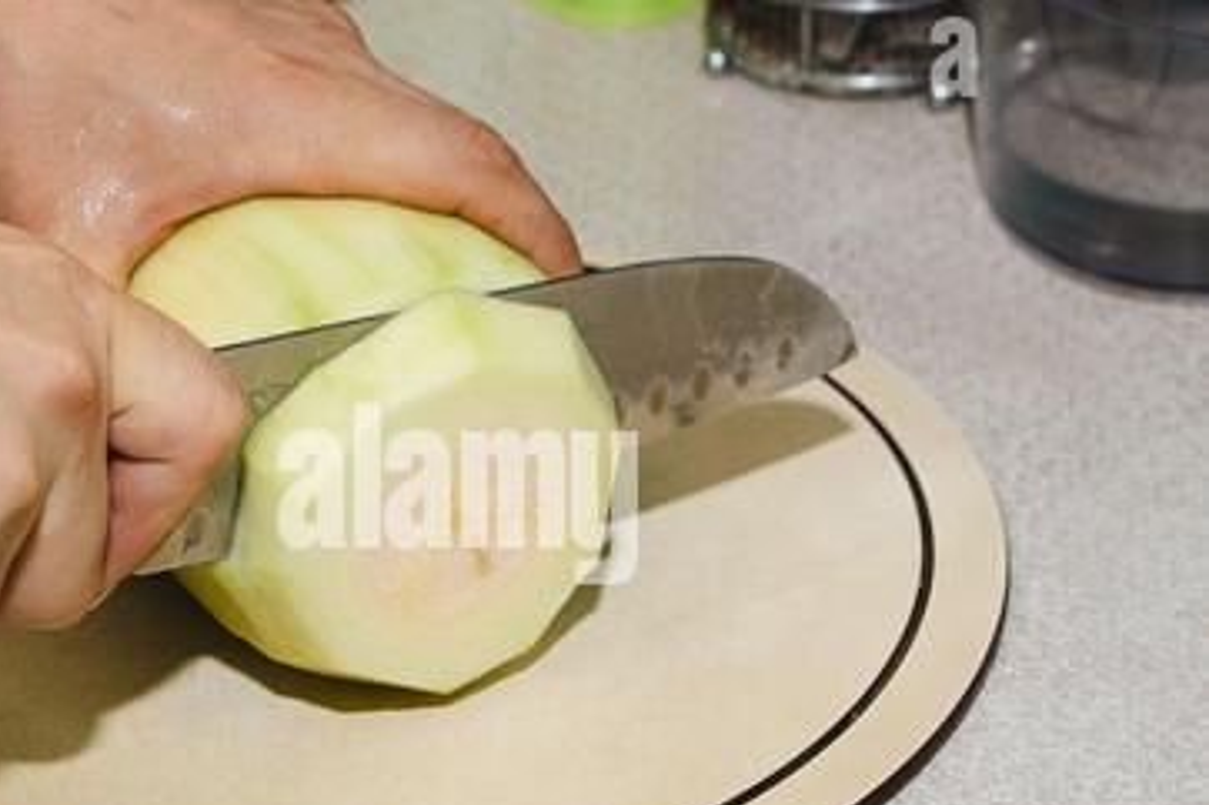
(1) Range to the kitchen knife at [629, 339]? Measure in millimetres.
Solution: 819 millimetres, roughly.
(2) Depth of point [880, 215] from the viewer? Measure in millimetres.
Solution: It's 1004 millimetres away.
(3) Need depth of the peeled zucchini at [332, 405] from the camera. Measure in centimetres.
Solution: About 78 centimetres from the camera.
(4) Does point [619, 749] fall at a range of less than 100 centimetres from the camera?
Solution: Yep
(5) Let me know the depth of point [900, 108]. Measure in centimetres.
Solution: It's roughly 106 centimetres from the lens.
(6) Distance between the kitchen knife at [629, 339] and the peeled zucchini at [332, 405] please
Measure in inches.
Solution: I'd say 3 inches.
